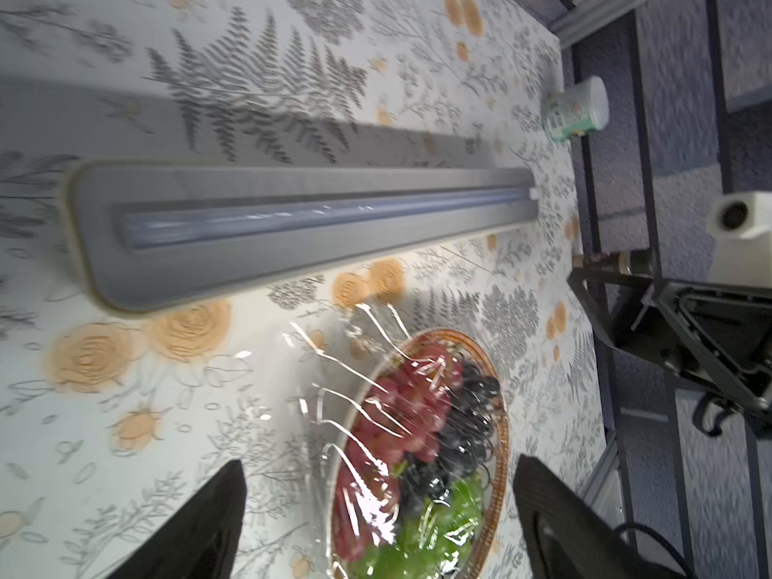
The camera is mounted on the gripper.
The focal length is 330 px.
gap between jaw tips and the dispenser box at pixel x=301, y=226? Give it in metres.
roughly 0.104 metres
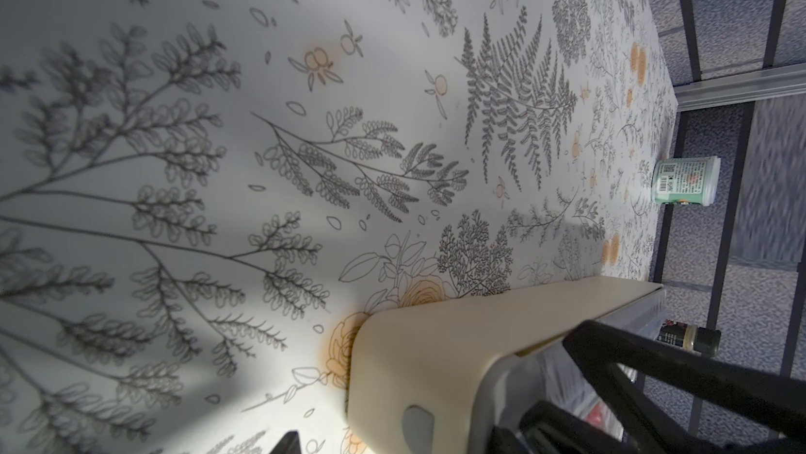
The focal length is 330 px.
gap between jaw tips and the box at pixel x=452, y=353? Give it in metres.
roughly 0.030 metres
